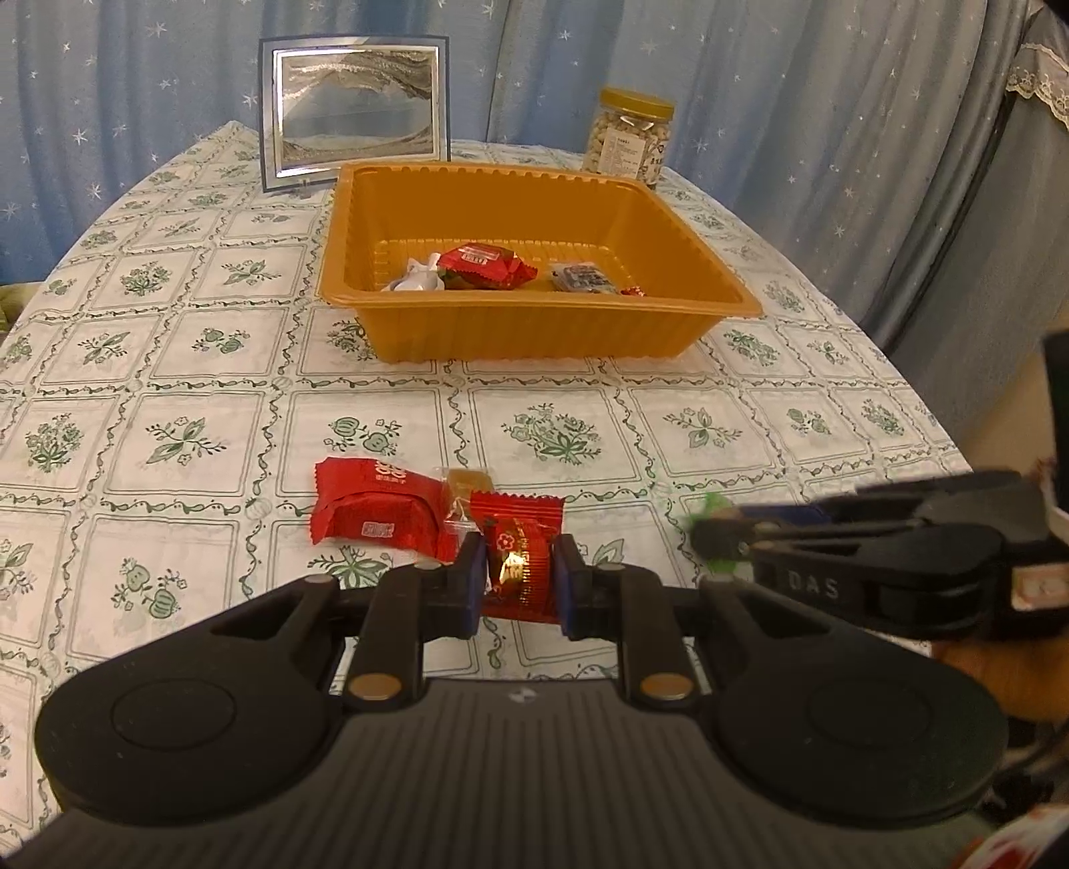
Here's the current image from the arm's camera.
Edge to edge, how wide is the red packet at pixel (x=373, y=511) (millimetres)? 34
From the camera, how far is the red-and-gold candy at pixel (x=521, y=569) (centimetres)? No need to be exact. 14
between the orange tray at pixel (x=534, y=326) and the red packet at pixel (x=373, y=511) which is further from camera orange tray
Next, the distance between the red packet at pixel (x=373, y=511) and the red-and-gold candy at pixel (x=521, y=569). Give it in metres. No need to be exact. 0.08
